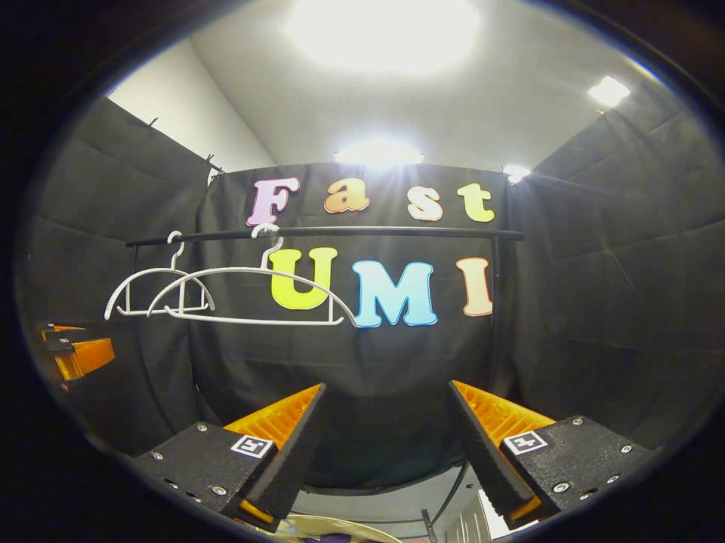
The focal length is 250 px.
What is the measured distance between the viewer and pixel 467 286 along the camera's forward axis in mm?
979

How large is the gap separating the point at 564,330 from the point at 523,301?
293 millimetres

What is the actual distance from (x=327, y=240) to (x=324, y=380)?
0.692 metres

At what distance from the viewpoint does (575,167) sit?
1.949 feet

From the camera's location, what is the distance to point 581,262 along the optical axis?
59.3cm

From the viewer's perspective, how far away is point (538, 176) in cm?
86.8

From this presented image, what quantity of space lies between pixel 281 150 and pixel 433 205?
2342 mm

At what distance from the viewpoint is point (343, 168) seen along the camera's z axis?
4.125ft

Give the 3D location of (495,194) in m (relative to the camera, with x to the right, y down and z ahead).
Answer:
(0.723, -0.498, 1.140)

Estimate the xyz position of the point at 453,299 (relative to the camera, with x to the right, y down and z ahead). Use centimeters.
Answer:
(38.4, 13.3, 97.1)

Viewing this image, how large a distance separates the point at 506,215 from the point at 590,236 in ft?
1.880

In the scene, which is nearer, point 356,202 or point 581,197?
point 581,197

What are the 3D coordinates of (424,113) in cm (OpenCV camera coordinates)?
(55.5, -177.2, 184.2)

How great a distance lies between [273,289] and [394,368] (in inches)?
25.27

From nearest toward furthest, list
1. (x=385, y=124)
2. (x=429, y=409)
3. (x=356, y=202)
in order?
1. (x=429, y=409)
2. (x=356, y=202)
3. (x=385, y=124)

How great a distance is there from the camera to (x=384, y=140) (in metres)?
2.362

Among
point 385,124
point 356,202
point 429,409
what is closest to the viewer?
point 429,409

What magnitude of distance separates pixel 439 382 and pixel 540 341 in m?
0.468

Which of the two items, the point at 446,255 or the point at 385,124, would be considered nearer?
the point at 446,255

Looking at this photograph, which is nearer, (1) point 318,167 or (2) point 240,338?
(2) point 240,338

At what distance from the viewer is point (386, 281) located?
1006 mm

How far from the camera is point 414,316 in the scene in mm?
955

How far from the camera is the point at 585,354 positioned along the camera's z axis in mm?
489
